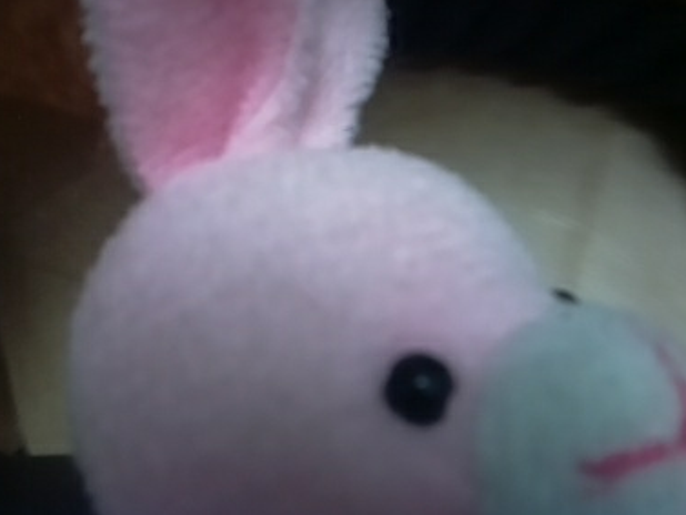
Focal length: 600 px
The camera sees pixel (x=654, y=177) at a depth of 4 inches.
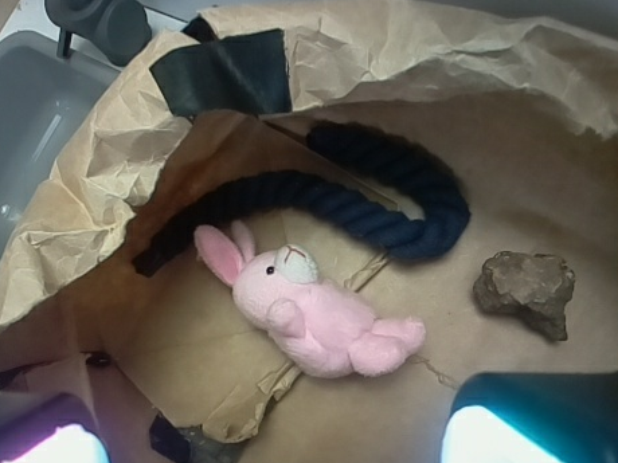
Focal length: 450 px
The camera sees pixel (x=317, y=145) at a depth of 9 inches.
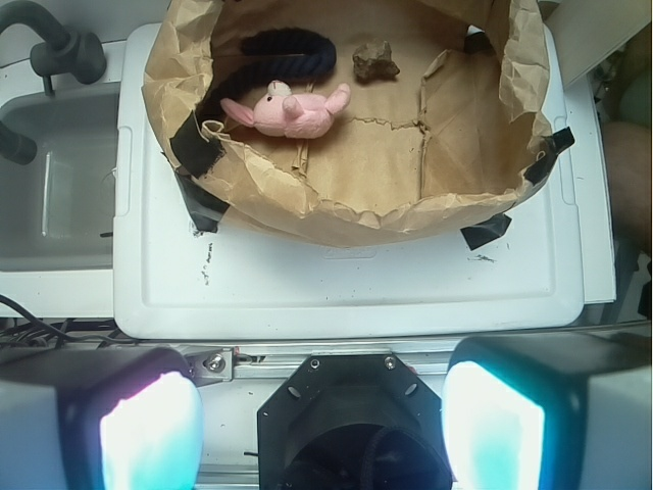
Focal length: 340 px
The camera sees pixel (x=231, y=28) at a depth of 11 inches.
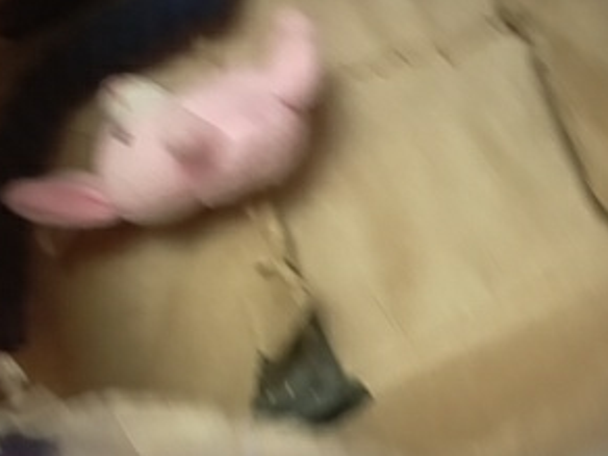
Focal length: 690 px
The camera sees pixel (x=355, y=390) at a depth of 9 inches.
